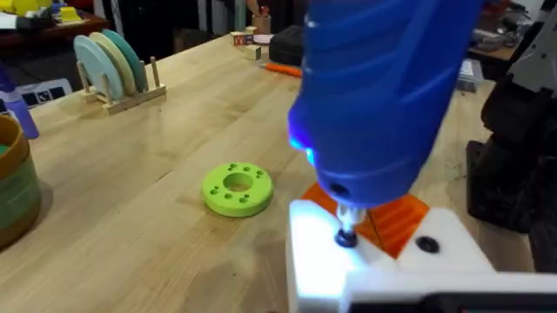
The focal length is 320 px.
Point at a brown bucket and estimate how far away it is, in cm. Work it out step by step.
Pixel: (13, 188)
Edge pixels: (20, 127), (20, 237)
Span in pixels = 237 - 127 = 110 px
Actual span ≈ 11.7 cm
Distance from the camera = focal length · actual span / span in pixels = 320 · 11.7 / 110 = 34.0 cm
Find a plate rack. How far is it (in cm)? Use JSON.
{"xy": [132, 102], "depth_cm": 58.4}
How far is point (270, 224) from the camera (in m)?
0.376
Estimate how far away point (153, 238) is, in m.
0.347
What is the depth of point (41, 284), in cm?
29.6
